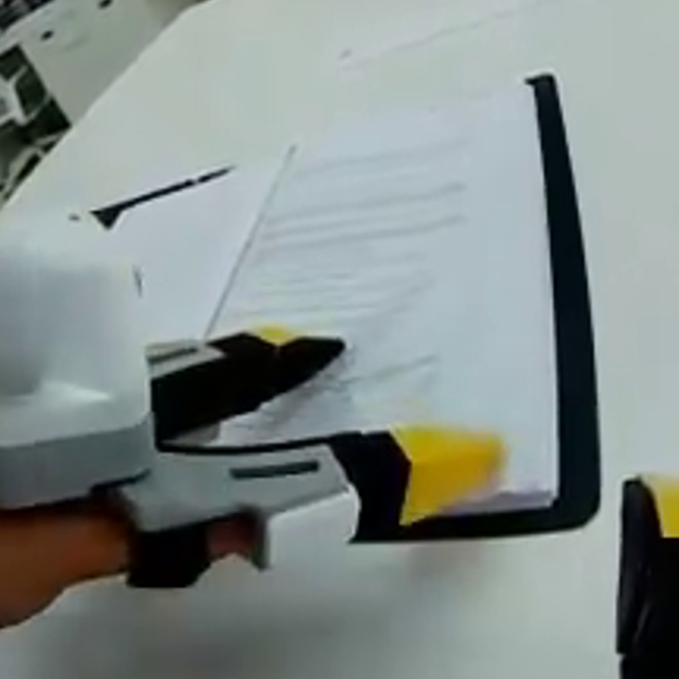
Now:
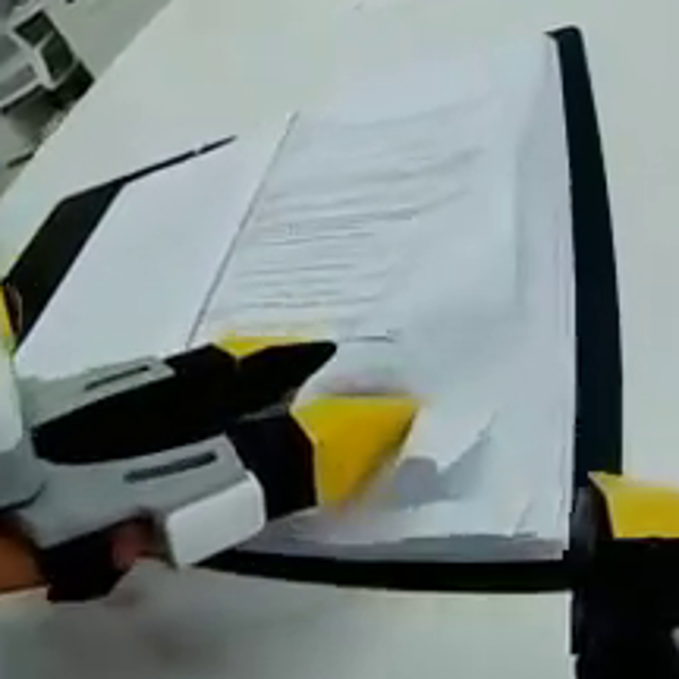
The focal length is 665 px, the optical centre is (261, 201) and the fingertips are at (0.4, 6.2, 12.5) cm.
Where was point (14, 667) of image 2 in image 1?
[70, 655]
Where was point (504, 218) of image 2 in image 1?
[487, 242]
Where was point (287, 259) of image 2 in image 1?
[290, 273]
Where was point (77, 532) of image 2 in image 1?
[179, 521]
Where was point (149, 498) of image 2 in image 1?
[252, 496]
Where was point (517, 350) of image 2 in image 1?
[504, 351]
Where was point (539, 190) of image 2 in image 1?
[518, 218]
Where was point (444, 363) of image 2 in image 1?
[441, 361]
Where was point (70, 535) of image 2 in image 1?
[172, 523]
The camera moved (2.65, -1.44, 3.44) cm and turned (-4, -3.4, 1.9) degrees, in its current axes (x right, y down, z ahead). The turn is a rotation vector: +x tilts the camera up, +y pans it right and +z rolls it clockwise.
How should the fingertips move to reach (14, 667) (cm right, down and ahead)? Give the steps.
In image 1: (70, 655)
Lens distortion: too large to triangulate
Estimated depth ≈ 22.3 cm
Right of the camera ≈ -10.8 cm
Down from the camera ≈ 20.4 cm
Offset = (right, down, depth) - fingertips = (-10.8, 20.4, 22.3) - (0.4, 6.2, 12.5) = (-11.2, 14.2, 9.8) cm
Between the fingers? no
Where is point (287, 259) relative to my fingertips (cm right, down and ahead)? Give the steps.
In image 1: (290, 273)
Lens distortion: small
With the camera's turn undone = (290, 273) rotated by (4, 3.4, -1.9) degrees = (331, 225)
Disparity in x = 331 - 287 = 44 px
Pixels from centre = 331 - 261 = 70 px
Depth = (focal length × move right - pixels from centre × move ahead) / disparity = (665 × 2.65 - 70 × 3.44) / 44 = (1762.25 - 240.8) / 44 = 1521.45 / 44 = 34.6 cm
Right of the camera = (x - centre x) × depth / focal length = (287 - 261) × 34.6 / 665 = 1.4 cm
Down from the camera = (y - centre y) × depth / focal length = (259 - 201) × 34.6 / 665 = 3.0 cm
Offset = (right, down, depth) - fingertips = (1.4, 3.0, 34.6) - (0.4, 6.2, 12.5) = (1.0, -3.2, 22.1) cm
Between the fingers? no
